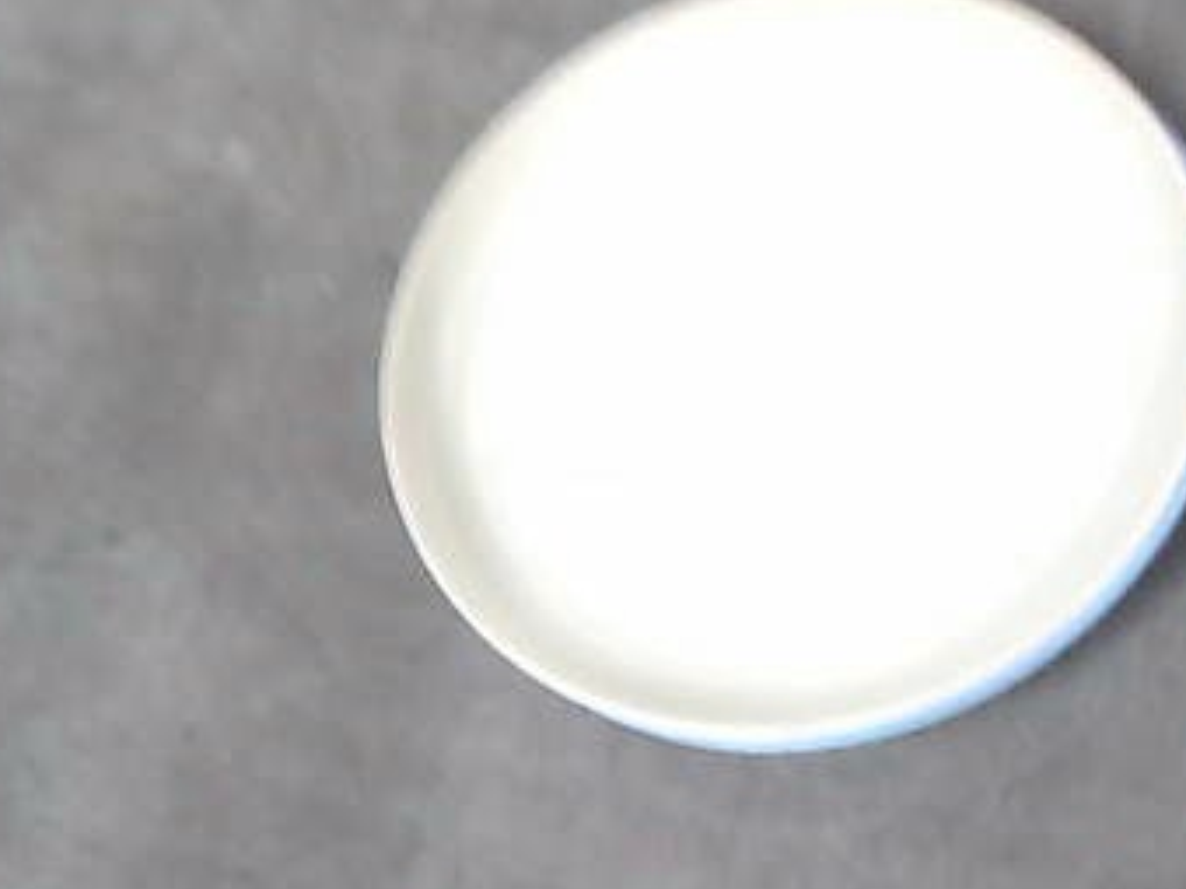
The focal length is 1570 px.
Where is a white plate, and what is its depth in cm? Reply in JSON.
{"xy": [802, 369], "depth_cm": 40.7}
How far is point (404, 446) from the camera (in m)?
0.426
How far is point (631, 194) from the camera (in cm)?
43.3
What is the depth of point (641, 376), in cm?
42.0
